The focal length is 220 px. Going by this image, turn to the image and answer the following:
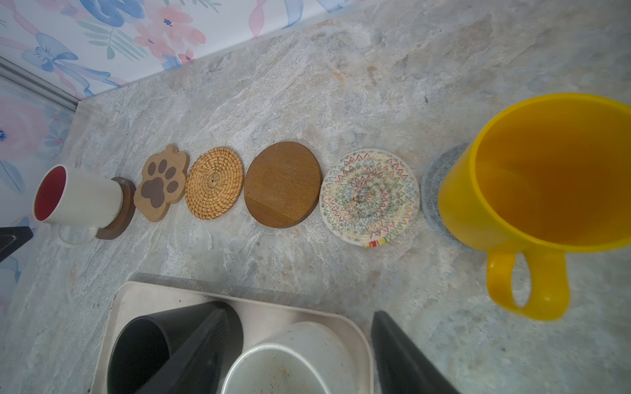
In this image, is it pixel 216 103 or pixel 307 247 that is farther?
pixel 216 103

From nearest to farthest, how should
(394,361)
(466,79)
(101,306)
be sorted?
(394,361)
(466,79)
(101,306)

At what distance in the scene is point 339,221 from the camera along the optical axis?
24.9cm

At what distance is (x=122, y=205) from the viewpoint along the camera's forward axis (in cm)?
39.0

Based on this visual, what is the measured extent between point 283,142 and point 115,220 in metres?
0.329

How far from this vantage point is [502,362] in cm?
18.0

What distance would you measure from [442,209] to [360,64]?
211 millimetres

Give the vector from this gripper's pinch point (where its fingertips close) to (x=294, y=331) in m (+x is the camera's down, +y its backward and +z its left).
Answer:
(0.052, -0.086, 0.002)

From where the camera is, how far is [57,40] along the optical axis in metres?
0.451

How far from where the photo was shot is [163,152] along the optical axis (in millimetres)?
394

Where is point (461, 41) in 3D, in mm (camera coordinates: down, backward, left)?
(-169, -256, -190)

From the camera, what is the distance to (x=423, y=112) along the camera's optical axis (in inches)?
9.92

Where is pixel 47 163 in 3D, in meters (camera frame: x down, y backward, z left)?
(-0.085, -0.585, 0.662)

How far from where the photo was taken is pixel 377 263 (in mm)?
231

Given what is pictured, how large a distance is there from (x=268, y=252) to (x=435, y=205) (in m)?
0.194

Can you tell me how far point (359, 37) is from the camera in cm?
30.9

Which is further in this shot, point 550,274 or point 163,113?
point 163,113

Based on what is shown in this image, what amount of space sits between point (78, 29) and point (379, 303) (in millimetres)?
676

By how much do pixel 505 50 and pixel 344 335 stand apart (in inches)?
12.89

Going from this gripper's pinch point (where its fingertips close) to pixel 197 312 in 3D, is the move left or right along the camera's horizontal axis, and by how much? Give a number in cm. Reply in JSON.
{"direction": "left", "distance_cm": 10.5}

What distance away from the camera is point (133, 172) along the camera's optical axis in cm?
42.3

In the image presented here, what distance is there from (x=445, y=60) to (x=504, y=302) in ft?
0.797

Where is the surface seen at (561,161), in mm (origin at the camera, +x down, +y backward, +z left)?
(-23, -156, -185)

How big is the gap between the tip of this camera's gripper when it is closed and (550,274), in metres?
0.140

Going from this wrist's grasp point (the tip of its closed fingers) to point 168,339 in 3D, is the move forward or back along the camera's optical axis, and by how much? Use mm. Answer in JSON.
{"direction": "forward", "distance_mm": 89}

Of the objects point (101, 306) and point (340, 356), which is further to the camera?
point (101, 306)

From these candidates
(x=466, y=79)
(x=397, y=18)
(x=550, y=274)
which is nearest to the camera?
(x=550, y=274)
